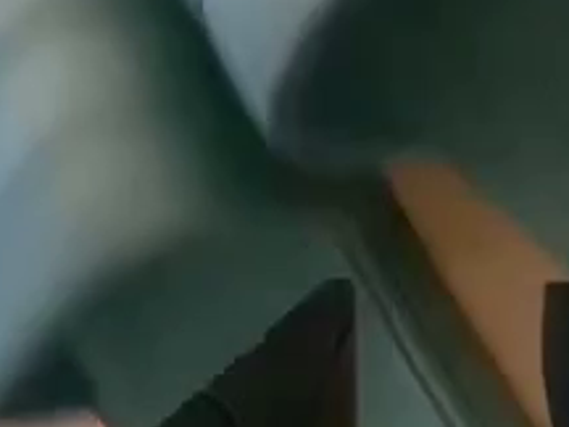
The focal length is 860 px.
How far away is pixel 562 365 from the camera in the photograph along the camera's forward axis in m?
0.095

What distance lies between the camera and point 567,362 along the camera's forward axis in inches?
3.70

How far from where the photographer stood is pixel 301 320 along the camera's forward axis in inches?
3.55

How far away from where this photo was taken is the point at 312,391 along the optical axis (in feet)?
0.244
